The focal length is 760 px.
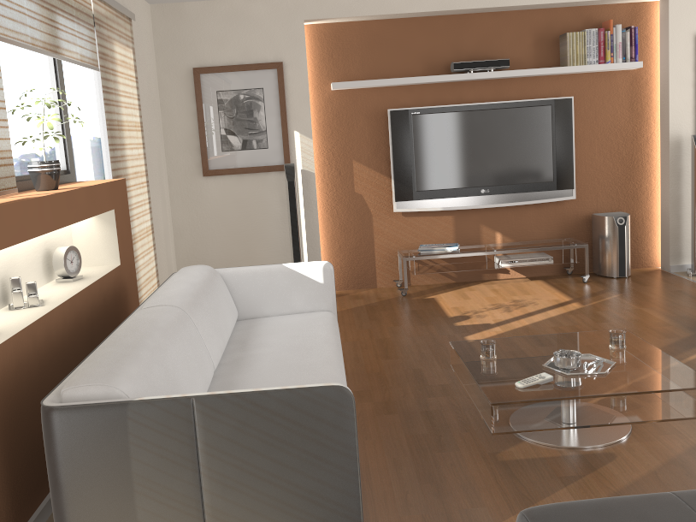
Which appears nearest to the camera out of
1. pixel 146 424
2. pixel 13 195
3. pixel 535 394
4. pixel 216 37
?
pixel 146 424

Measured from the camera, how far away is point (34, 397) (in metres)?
2.89

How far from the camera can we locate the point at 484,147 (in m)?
6.52

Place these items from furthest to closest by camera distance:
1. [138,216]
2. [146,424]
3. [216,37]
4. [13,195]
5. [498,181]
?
[498,181] > [216,37] > [138,216] > [13,195] > [146,424]

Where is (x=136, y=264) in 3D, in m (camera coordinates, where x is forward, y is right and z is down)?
(4.95, -1.39, 0.03)

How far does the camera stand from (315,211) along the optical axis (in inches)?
251

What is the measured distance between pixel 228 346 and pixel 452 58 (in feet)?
12.3

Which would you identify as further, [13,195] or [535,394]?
[13,195]

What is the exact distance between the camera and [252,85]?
6188 mm

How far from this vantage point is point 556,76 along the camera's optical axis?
6544 millimetres

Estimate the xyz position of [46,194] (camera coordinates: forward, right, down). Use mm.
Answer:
(3215, -1288, -283)

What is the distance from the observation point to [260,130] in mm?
6249

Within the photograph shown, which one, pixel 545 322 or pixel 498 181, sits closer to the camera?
pixel 545 322

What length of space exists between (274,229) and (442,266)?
58.5 inches

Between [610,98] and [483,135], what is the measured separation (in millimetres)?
1171

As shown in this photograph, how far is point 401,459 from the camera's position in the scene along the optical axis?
3.20m

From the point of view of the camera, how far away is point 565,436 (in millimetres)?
3307

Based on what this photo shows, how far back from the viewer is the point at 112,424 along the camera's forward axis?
84.9 inches

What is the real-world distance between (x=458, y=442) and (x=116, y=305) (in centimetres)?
199

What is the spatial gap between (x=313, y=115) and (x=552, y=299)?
251 centimetres

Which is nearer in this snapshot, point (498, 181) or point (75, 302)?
point (75, 302)

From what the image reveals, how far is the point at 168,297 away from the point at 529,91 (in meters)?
4.29

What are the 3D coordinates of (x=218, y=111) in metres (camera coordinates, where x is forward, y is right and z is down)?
(6.21, -1.07, -1.23)
